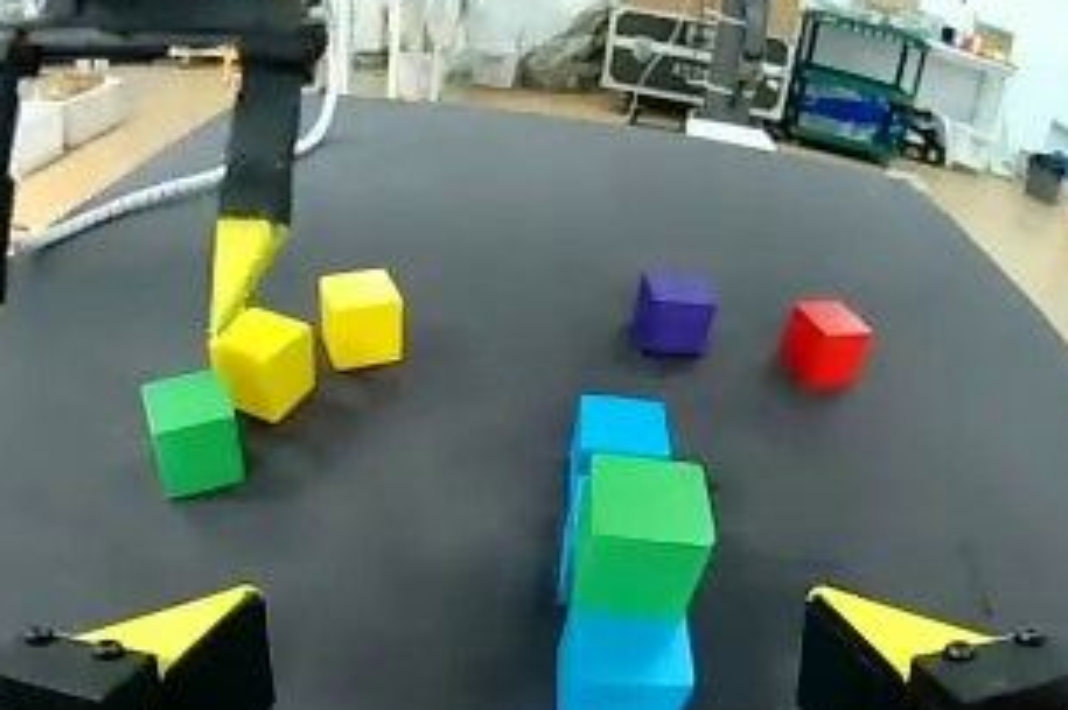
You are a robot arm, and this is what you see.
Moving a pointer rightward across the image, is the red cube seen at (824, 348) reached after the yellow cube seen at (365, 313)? yes
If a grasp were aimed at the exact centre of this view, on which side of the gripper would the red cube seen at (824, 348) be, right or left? right
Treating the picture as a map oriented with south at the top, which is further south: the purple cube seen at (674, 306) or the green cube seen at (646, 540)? the purple cube
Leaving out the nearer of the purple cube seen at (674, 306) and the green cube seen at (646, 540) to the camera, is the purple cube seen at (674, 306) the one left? yes
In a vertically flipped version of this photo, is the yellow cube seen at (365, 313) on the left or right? left
